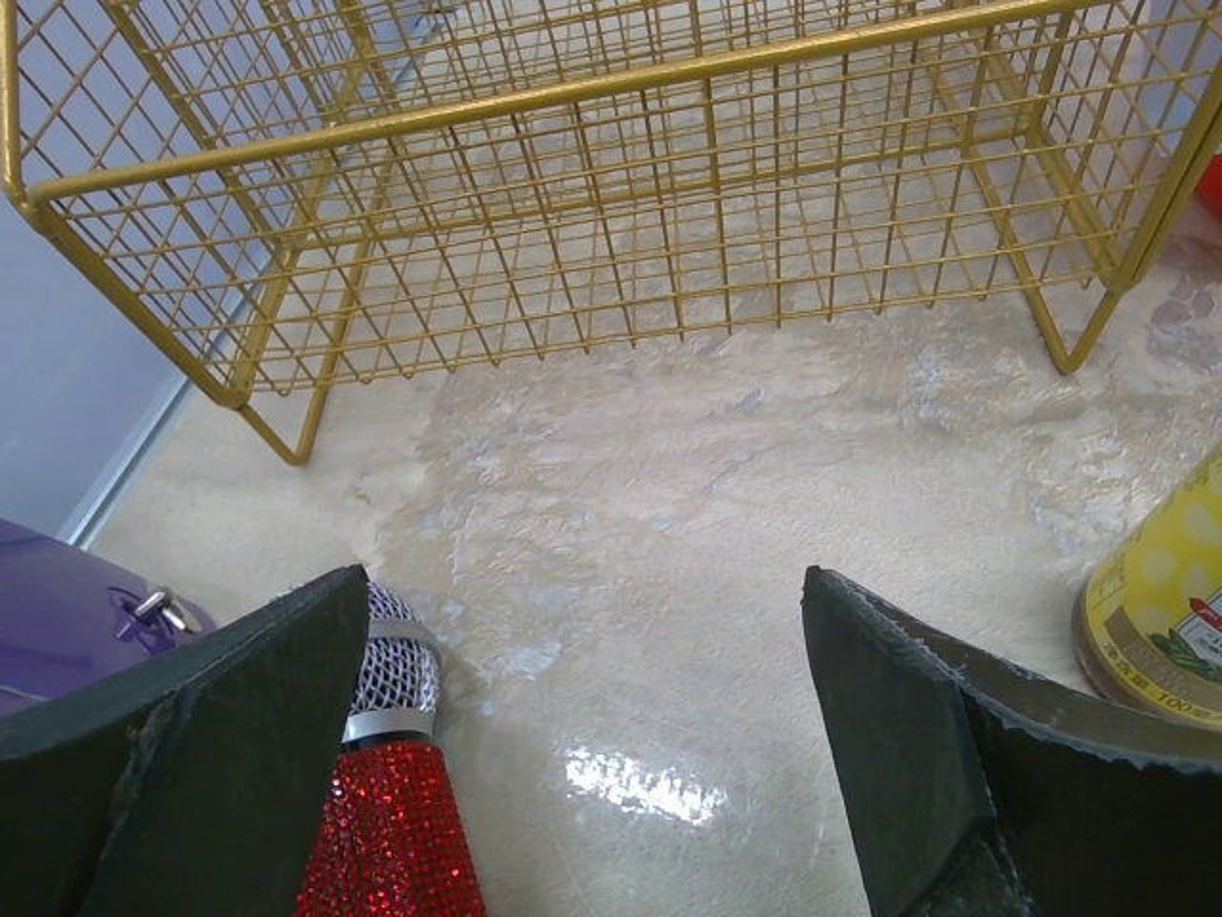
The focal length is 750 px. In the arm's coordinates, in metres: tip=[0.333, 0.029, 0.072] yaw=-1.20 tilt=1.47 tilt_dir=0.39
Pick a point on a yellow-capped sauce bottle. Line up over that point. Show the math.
Yellow-capped sauce bottle: pixel (1148, 612)
Spot straight below the gripper: (636, 689)
Offset right in the image ≈ 0.111 m
Offset up in the image ≈ -0.005 m, ignoring height (the point only appears above the landing spot because of the viewpoint)
Image right, in the arm's axes = (cos(yaw), sin(yaw)) = (cos(-1.20), sin(-1.20)) = (0.362, -0.932)
Image up, in the arm's axes = (-sin(yaw), cos(yaw)) = (0.932, 0.362)
Move = offset right × image right + offset up × image up = 0.111 × (0.362, -0.932) + (-0.005) × (0.932, 0.362) = (0.036, -0.105) m
Goal = tip + move = (0.333, 0.029) + (0.036, -0.105) = (0.369, -0.076) m
Length of the move = √(0.036² + (-0.105)²) = 0.111 m
Lined up to begin with (within 0.02 m)? 0.111 ≥ 0.02, so no
